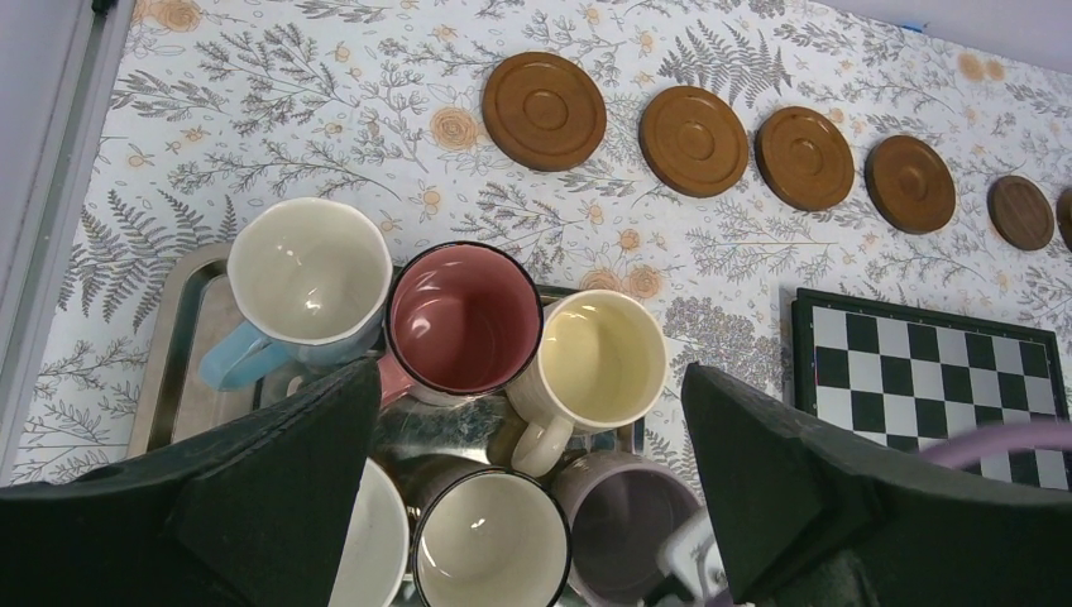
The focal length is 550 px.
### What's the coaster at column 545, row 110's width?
0.108 m

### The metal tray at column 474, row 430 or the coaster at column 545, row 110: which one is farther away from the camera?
the coaster

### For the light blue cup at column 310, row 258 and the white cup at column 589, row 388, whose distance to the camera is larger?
the white cup

